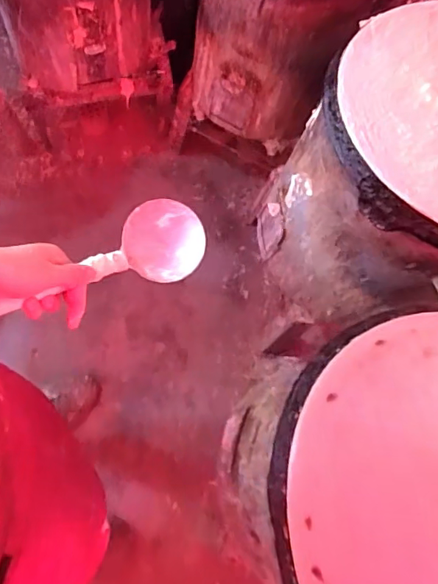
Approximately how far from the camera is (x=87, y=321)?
1401mm

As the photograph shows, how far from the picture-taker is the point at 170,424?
1.321m

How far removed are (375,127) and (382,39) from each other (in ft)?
0.497

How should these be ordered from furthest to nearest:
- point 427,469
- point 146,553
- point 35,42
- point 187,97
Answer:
point 146,553, point 187,97, point 35,42, point 427,469

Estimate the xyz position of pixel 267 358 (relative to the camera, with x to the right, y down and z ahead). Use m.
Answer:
(0.105, 0.141, 1.321)

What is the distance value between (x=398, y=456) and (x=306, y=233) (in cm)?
40.0

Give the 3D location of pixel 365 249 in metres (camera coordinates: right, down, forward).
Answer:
(0.207, -0.074, 0.768)

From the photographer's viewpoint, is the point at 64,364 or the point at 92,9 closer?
the point at 92,9

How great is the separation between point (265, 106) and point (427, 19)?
16.09 inches

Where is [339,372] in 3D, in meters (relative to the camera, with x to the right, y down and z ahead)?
(0.113, 0.069, 0.556)

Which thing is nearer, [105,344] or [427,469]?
[427,469]

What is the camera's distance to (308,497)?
1.740ft

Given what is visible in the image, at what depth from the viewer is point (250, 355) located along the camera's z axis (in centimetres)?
133.8

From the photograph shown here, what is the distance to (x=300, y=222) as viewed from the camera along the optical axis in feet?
2.811

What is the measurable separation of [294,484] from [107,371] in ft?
2.913

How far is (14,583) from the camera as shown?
19.82 inches

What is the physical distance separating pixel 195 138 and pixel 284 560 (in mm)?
1069

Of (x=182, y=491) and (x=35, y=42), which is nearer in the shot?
(x=35, y=42)

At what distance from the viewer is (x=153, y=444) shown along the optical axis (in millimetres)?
1323

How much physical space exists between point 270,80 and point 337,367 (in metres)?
0.648

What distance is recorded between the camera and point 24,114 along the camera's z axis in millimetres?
1367

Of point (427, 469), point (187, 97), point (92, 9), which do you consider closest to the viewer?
point (427, 469)

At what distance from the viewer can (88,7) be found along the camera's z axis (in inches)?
33.48
